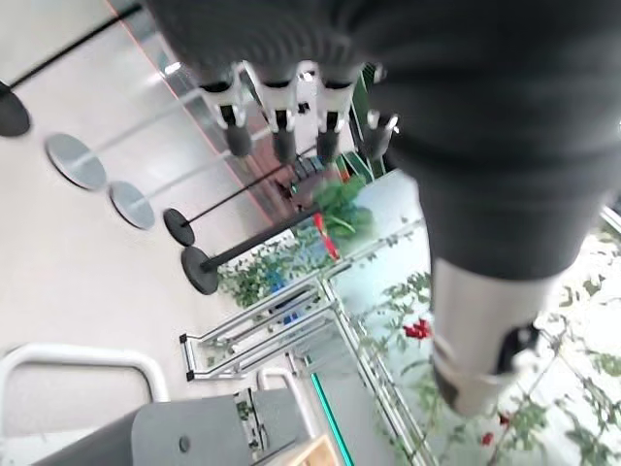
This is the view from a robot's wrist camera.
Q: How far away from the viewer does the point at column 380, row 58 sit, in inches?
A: About 2.5in.
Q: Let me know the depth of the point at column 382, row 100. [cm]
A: About 6.9cm.
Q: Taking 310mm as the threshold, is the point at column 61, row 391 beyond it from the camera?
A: Yes.
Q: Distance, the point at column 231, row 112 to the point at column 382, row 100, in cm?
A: About 8.7cm.
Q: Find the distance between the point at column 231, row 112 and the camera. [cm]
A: About 13.3cm.
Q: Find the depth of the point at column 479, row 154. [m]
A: About 0.060m.
